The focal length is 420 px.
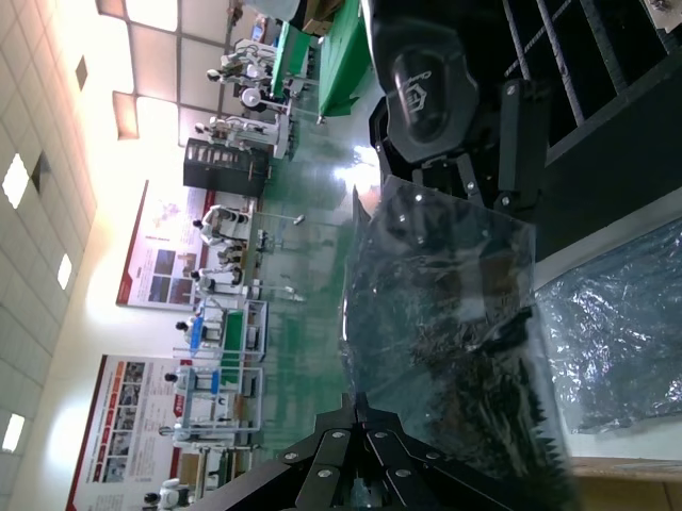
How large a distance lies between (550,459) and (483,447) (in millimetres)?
29

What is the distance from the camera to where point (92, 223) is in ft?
23.620

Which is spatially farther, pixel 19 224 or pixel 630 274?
pixel 19 224

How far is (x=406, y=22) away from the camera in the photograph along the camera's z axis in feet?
0.749

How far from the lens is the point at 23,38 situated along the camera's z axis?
15.225 ft

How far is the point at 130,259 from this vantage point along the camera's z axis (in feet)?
23.237

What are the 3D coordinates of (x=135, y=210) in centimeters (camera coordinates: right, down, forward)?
(-360.2, -77.0, 741.3)

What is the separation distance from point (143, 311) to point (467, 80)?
7521 mm

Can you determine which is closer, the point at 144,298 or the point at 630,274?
the point at 630,274

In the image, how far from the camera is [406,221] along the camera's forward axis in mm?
195

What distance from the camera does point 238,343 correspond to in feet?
19.190

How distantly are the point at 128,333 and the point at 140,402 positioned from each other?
1.115 m

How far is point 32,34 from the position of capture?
480.5cm

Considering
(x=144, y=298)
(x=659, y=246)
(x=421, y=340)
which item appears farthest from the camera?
(x=144, y=298)

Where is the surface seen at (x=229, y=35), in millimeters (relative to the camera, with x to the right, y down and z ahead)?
(-1761, -3539, 6737)

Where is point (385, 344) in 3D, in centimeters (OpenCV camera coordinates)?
(2.0, 3.9, 17.9)

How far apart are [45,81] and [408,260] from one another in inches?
261.11

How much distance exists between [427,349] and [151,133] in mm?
8907

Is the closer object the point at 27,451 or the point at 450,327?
the point at 450,327

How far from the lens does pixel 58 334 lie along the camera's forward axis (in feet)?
21.154

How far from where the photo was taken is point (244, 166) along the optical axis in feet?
23.884

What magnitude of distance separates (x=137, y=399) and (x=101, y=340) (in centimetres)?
113.3

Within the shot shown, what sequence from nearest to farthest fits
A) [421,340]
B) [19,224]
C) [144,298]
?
[421,340] → [19,224] → [144,298]
